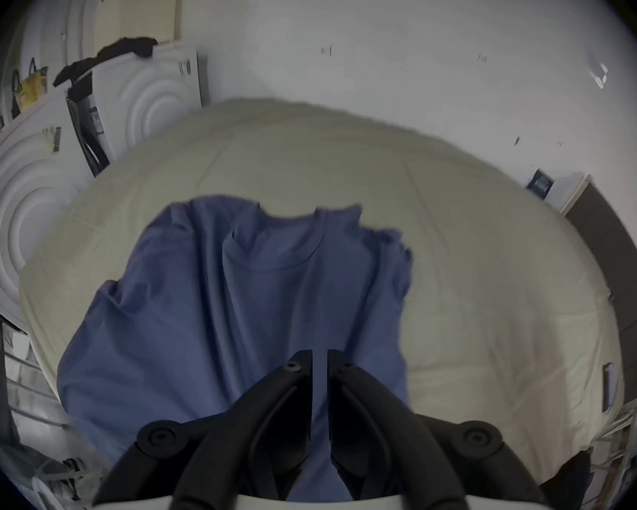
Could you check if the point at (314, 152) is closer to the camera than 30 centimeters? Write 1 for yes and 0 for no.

0

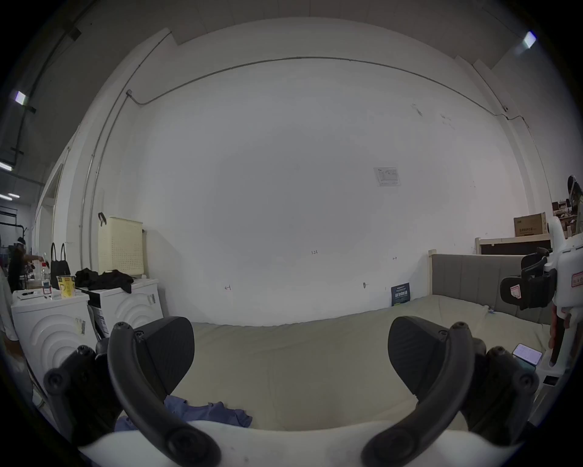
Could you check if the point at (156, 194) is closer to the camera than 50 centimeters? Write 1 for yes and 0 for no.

0

